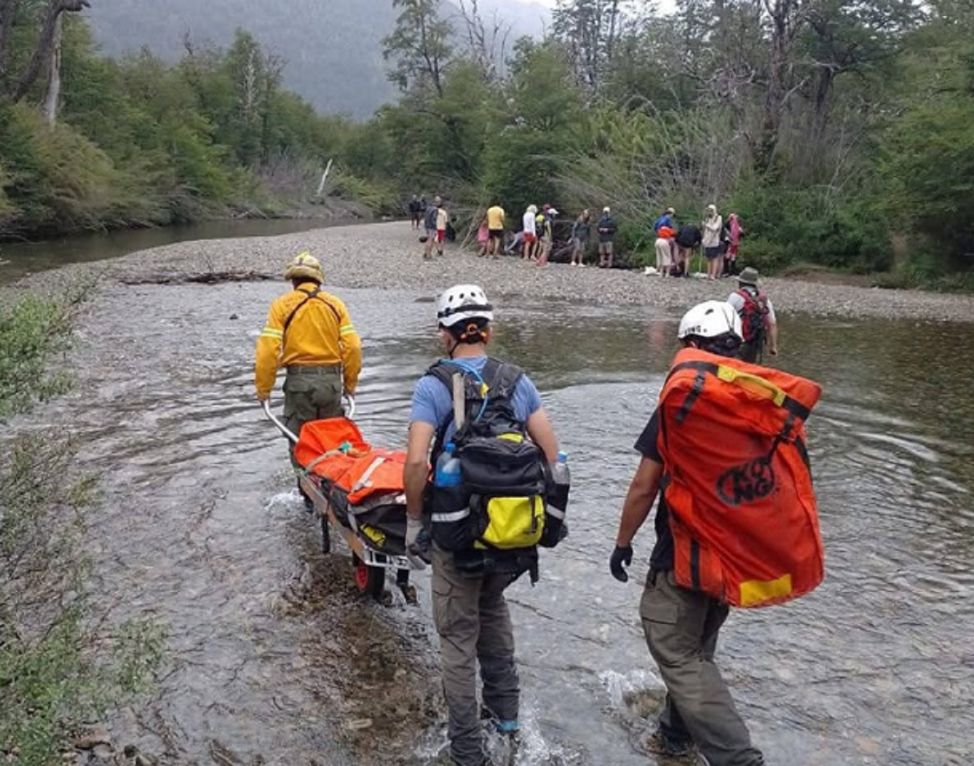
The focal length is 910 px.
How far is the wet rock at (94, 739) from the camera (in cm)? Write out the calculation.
Opposite edges: (74, 742), (110, 738)
Actual size ≈ 16.6 cm
Apparent size = √((110 − 74)² + (742 − 738)²) = 36 px
Depth = focal length × actual size / apparent size = 910 × 16.6 / 36 = 419.6 cm
